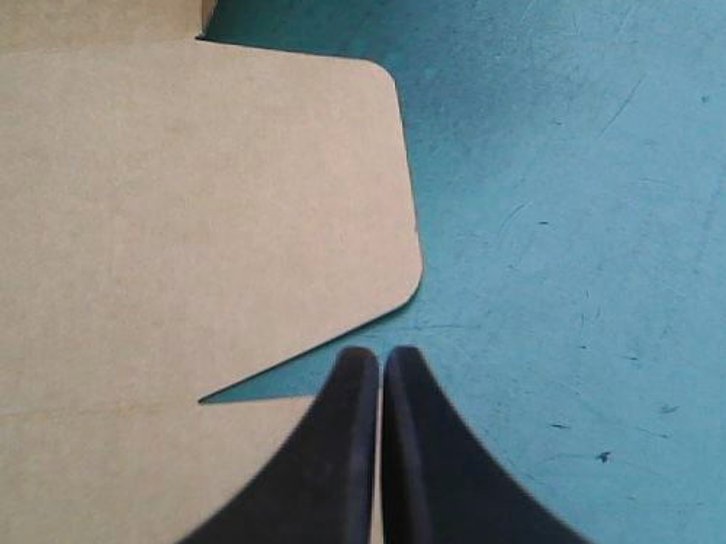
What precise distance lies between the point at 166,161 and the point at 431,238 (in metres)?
0.13

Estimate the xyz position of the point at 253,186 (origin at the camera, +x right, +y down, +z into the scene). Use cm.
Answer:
(-5.1, -4.0, 33.0)

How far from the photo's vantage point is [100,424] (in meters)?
0.29

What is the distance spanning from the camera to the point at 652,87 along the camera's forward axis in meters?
0.35

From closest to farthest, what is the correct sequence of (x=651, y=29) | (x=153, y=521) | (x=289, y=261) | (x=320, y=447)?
1. (x=320, y=447)
2. (x=153, y=521)
3. (x=289, y=261)
4. (x=651, y=29)

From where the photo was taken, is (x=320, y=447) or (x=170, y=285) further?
(x=170, y=285)

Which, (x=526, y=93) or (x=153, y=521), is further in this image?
(x=526, y=93)

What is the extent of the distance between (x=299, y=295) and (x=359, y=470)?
0.23 m

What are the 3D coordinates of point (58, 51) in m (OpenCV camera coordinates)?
(-0.155, -0.113, 0.362)

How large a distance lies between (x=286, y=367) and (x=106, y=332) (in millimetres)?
77

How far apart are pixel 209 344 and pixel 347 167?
0.10m

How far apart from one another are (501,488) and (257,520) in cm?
2.6

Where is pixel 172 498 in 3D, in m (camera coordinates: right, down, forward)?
(-0.071, 0.084, 0.280)

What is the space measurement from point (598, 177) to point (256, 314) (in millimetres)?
167

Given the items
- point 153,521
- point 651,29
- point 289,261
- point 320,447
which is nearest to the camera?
point 320,447

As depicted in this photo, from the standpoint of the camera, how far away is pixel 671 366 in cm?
29.6

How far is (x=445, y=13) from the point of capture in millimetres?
370

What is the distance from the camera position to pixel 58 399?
0.29m

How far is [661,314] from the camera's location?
30.4 centimetres

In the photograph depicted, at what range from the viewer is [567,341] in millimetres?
301

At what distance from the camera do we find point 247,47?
362 millimetres

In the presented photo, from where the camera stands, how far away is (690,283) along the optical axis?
0.31m

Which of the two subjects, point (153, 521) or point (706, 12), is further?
point (706, 12)
